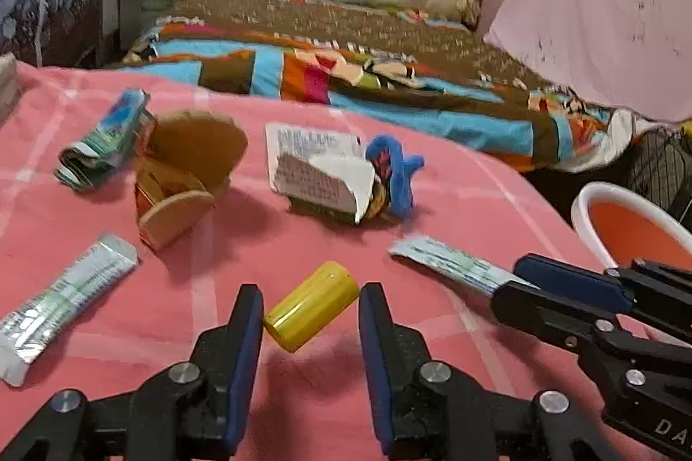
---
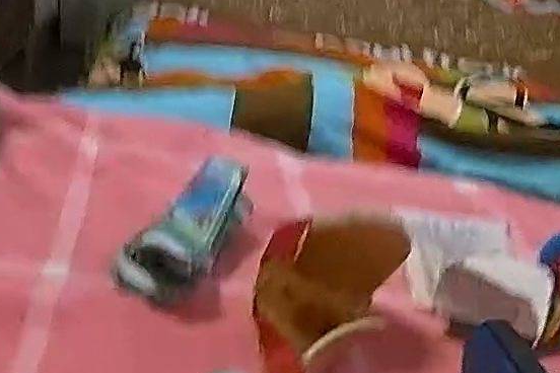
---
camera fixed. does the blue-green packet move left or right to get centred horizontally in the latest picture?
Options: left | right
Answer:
right
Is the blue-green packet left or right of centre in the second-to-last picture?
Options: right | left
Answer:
left
